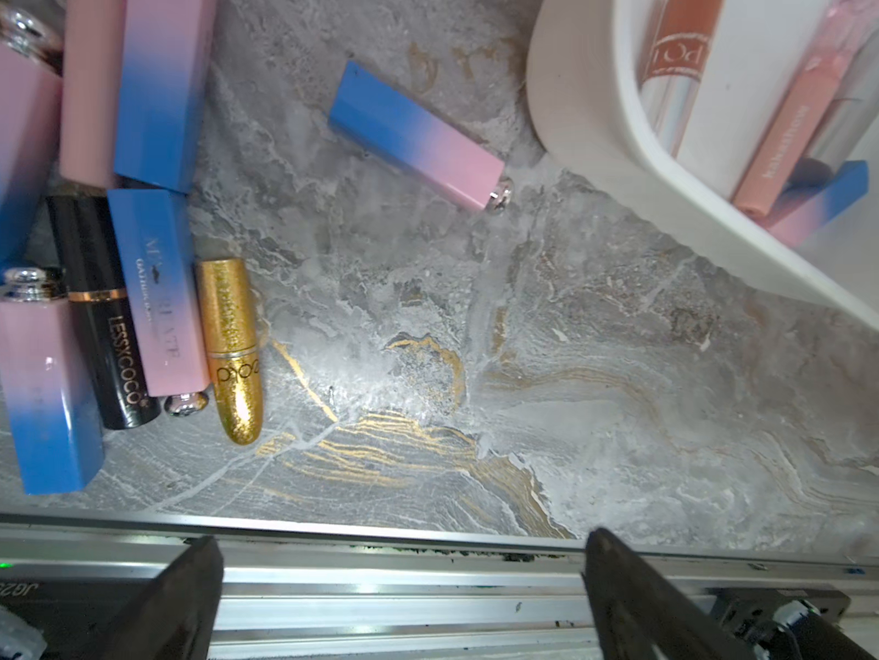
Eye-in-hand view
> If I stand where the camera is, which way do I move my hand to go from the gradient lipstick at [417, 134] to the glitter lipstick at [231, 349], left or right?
left
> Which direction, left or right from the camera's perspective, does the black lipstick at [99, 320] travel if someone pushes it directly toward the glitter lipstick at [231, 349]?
right
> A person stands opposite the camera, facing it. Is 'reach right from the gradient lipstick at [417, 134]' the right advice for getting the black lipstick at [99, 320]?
yes
